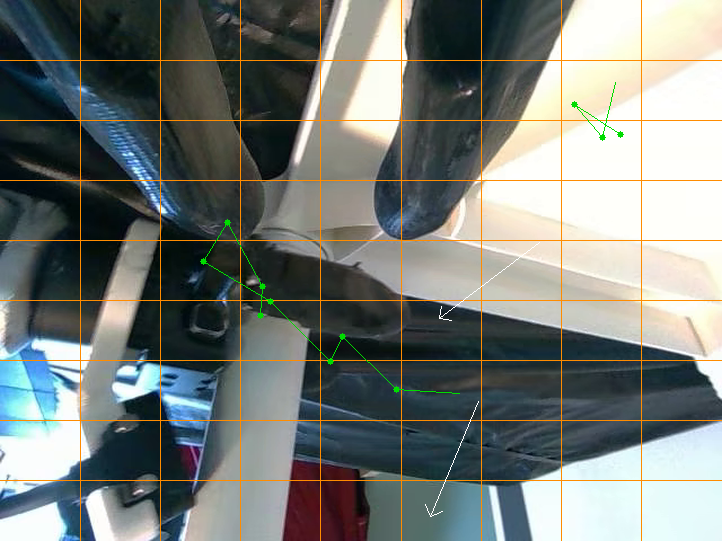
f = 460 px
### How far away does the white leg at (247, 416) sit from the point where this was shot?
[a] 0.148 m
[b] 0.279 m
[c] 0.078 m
a

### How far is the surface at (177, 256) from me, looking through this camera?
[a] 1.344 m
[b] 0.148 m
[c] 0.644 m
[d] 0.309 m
b

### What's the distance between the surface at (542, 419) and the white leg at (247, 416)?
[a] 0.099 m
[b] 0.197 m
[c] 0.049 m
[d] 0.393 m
d

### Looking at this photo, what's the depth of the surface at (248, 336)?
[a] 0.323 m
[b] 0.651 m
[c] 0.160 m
c

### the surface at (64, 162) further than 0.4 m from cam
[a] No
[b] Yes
a

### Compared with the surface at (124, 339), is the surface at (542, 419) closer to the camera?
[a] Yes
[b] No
b

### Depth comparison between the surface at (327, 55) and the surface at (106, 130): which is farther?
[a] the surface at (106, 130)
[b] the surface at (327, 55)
b

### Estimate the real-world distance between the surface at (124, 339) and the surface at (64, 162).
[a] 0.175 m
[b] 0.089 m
b

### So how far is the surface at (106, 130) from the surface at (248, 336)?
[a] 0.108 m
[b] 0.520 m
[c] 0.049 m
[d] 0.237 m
a

